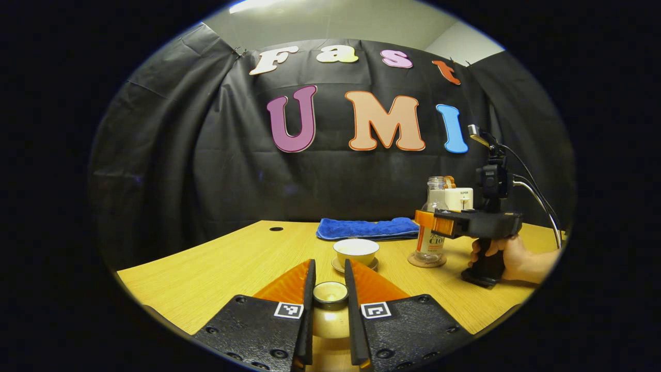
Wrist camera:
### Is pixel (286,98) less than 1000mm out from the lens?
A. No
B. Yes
B.

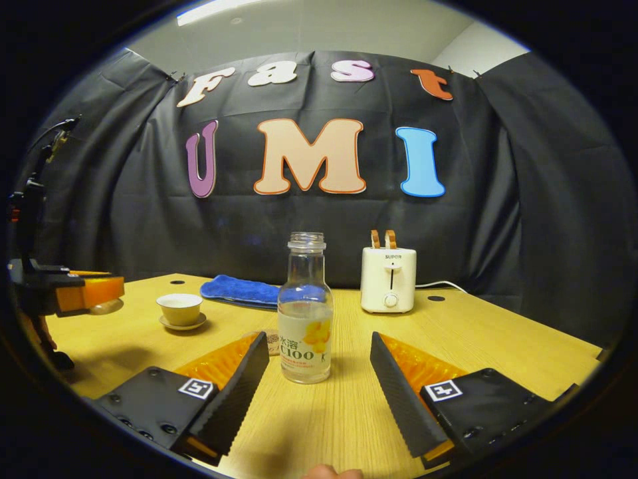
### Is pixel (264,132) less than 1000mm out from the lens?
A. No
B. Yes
B.

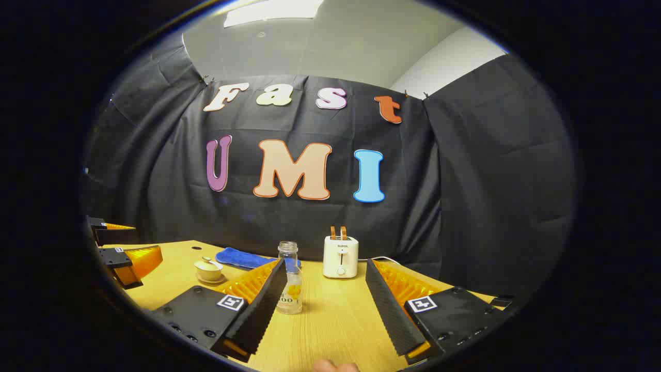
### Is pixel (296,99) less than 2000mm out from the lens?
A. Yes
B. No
A.

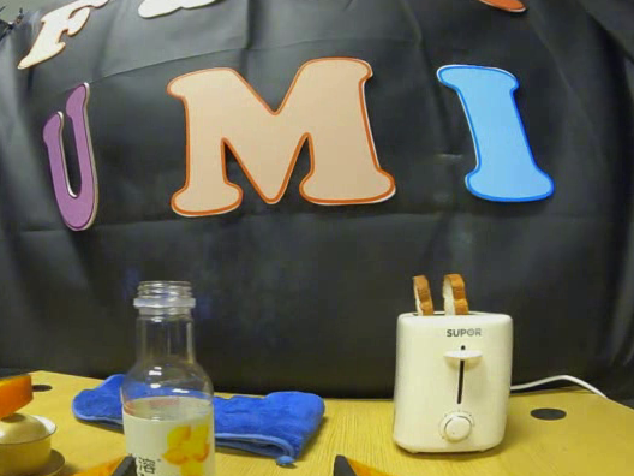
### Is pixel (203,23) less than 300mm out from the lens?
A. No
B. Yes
A.

